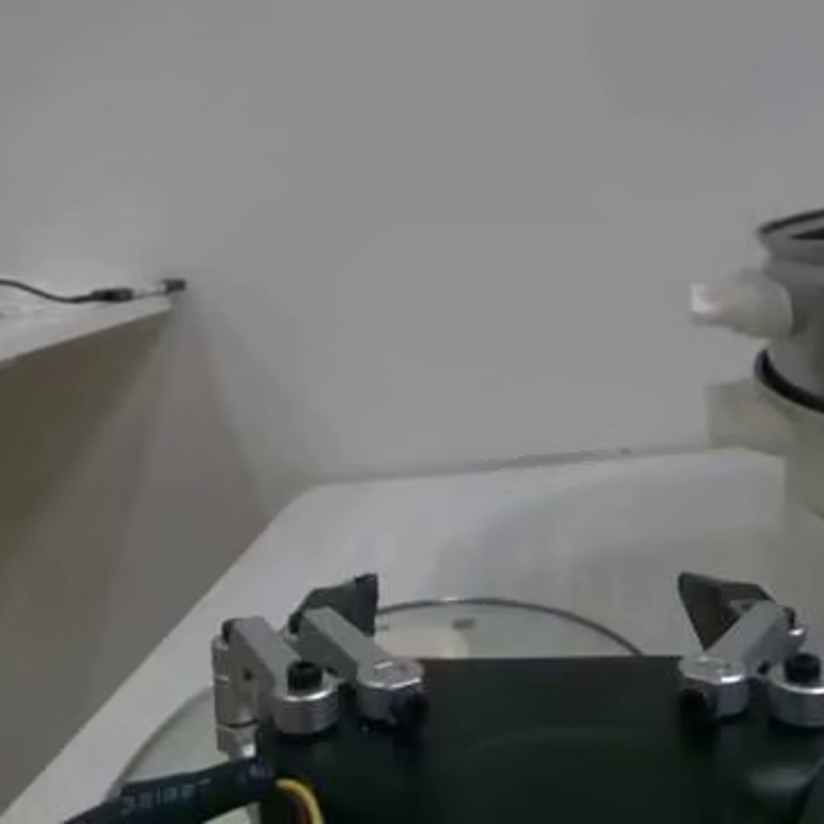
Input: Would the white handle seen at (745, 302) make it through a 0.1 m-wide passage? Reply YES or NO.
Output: YES
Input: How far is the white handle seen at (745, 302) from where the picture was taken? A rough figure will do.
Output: 0.34 m
